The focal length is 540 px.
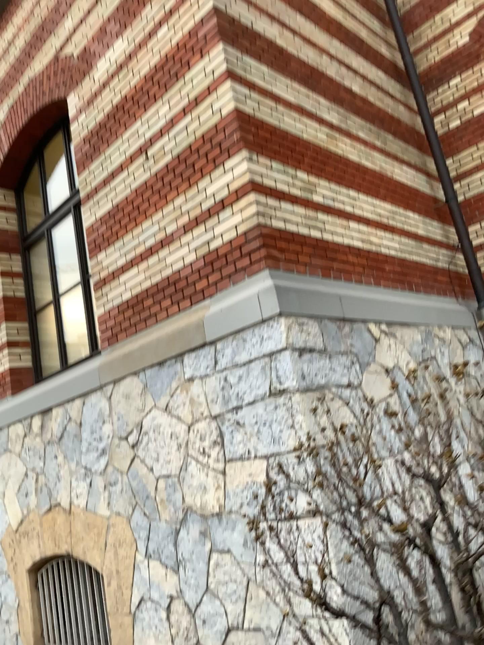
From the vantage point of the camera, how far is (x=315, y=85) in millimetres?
4234

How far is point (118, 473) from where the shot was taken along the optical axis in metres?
3.84

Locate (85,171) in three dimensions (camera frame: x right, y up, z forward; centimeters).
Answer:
(-134, 125, 465)

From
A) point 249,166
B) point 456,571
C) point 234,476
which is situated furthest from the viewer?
point 249,166

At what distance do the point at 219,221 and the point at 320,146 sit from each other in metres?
1.15

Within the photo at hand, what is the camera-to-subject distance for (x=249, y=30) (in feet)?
12.6

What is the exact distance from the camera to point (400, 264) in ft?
14.1

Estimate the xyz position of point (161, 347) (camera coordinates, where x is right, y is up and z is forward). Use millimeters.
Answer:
(-529, -214, 3582)

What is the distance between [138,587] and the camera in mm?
3588

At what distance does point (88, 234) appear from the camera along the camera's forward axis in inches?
180

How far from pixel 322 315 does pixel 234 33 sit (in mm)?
2070

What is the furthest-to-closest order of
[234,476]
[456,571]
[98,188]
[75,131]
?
[75,131] > [98,188] > [234,476] > [456,571]

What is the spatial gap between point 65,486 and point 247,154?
3.01 metres

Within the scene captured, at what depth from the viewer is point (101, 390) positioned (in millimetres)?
4082

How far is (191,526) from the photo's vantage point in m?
3.29

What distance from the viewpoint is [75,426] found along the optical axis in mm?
4348

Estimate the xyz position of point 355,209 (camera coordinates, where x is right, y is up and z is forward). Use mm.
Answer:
(865, 804, 4062)

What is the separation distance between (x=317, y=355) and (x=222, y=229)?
102 centimetres

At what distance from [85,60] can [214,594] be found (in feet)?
14.4

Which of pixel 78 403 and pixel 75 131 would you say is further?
pixel 75 131

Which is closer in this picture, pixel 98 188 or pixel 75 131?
pixel 98 188

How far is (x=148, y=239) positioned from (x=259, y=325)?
1.33 meters
